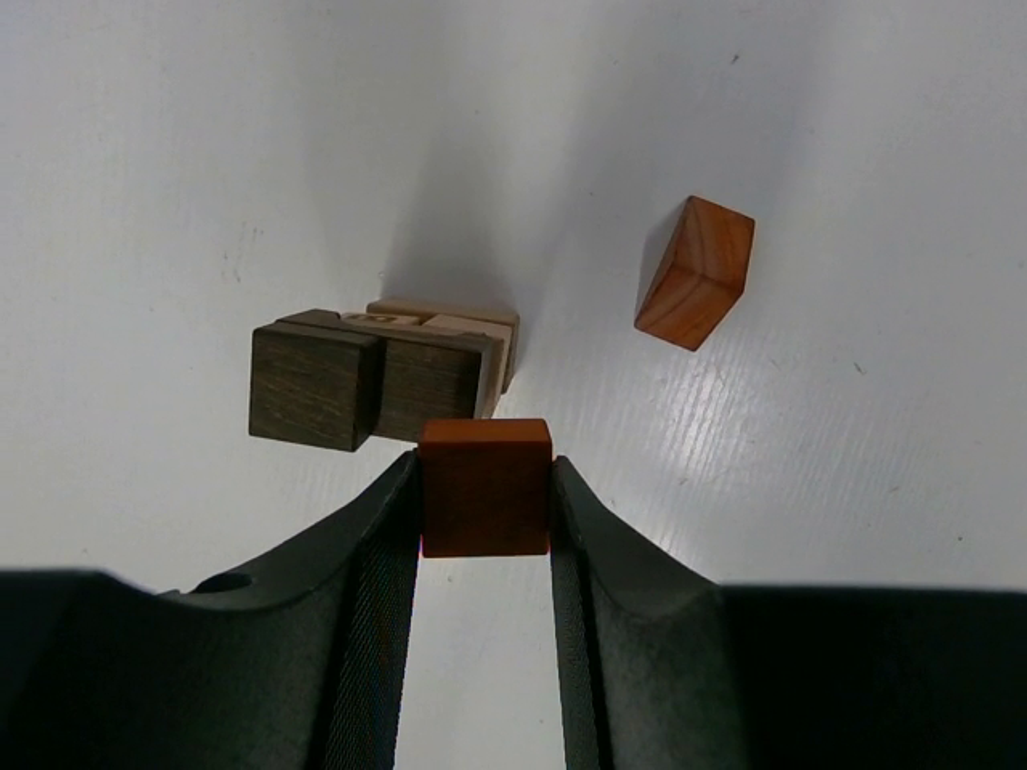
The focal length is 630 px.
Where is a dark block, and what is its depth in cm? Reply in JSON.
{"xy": [315, 377], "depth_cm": 16.4}
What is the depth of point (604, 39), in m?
0.25
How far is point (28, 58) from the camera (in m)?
0.27
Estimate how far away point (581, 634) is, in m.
0.08
